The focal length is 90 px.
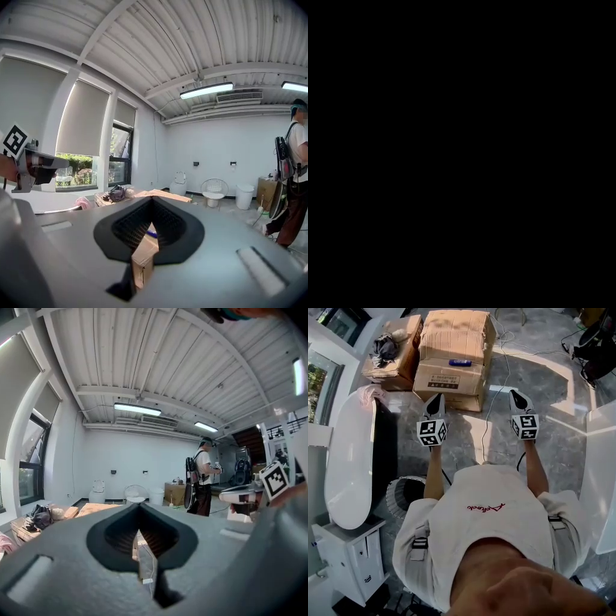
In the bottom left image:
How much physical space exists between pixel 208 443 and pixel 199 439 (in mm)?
3002

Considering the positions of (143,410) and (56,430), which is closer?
(56,430)

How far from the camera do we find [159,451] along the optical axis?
3703mm

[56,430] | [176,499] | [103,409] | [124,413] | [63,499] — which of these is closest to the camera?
[56,430]

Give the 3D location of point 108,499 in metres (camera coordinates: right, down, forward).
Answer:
(-1.539, 1.309, 2.788)

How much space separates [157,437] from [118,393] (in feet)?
7.810

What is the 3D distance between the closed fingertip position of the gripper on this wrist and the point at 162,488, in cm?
363.9

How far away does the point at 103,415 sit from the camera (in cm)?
261.3

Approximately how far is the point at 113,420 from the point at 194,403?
271.7cm

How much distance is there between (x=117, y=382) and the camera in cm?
146.9

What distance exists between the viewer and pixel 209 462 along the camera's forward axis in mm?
1432

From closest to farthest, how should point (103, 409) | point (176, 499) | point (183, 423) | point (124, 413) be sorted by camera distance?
point (103, 409)
point (124, 413)
point (176, 499)
point (183, 423)

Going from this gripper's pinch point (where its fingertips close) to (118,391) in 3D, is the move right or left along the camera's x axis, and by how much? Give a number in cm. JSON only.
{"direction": "left", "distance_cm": 71.8}

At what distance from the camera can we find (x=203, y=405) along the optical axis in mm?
2327

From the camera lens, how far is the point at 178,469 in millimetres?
3992

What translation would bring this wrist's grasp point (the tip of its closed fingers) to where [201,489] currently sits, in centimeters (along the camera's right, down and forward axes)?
(82.8, 41.8, 137.9)

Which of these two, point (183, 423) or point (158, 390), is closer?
point (158, 390)

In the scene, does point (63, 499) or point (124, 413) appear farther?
point (124, 413)

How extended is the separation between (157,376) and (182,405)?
102.2 cm

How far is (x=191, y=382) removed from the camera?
1578mm

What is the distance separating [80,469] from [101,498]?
1202mm

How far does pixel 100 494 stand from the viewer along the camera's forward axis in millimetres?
2290

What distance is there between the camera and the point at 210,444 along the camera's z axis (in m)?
1.574

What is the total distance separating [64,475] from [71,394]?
1.939 m

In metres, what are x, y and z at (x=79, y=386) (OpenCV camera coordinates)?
(-1.578, -1.699, 1.232)

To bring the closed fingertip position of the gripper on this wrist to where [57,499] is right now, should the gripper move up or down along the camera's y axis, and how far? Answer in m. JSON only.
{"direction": "down", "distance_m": 0.755}

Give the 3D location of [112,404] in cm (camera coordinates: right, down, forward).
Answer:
(-113.8, -164.0, 213.0)
